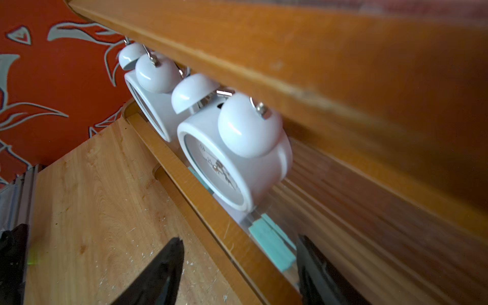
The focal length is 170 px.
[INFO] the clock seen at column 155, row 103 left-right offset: 81 mm to the left
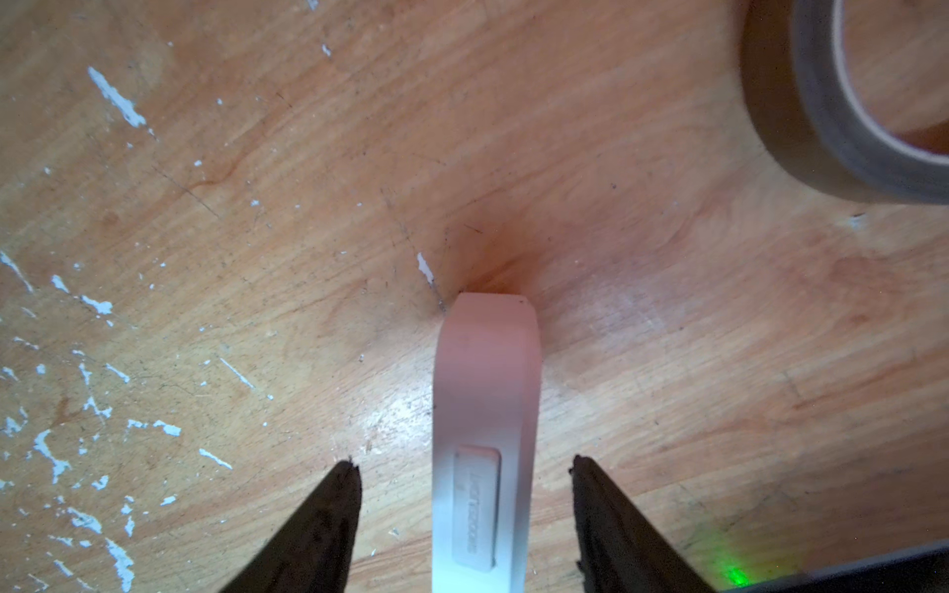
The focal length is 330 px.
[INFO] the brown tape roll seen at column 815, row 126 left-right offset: 98 mm to the right
